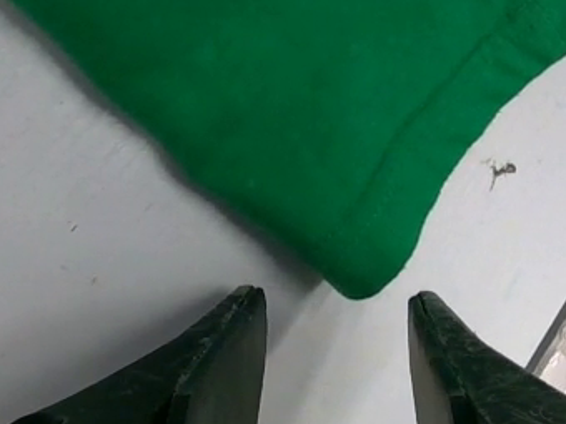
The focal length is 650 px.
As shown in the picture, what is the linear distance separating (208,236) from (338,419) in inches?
2.80

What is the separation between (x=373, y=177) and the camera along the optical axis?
0.521 feet

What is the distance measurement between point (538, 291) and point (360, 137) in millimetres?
112

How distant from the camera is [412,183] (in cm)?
16.4

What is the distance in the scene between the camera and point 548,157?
0.213m

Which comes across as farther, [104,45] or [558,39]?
[558,39]

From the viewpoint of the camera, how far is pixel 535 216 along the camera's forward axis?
215 mm

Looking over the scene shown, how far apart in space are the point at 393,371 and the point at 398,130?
7.4 cm

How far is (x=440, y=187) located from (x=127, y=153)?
0.264 ft

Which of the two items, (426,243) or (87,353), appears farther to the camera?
(426,243)

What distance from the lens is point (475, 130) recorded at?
17.4 centimetres

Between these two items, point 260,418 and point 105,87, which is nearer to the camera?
point 105,87

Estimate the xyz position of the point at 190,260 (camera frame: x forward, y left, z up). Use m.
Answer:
(0.145, 0.020, -0.011)

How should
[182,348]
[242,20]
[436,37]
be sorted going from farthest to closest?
[436,37]
[242,20]
[182,348]

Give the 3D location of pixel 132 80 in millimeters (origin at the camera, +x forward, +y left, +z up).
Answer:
(126, 28, 24)

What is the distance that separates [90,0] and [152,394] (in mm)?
70

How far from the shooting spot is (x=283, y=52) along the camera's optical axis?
5.56 inches

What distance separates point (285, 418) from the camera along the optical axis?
6.70 inches

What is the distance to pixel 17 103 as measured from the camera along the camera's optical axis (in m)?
0.120

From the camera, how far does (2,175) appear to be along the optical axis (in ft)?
0.397

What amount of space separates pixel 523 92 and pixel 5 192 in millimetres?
150

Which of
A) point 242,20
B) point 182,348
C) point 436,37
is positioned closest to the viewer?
point 182,348

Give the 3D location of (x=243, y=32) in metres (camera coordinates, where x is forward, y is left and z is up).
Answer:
(0.135, 0.008, 0.037)
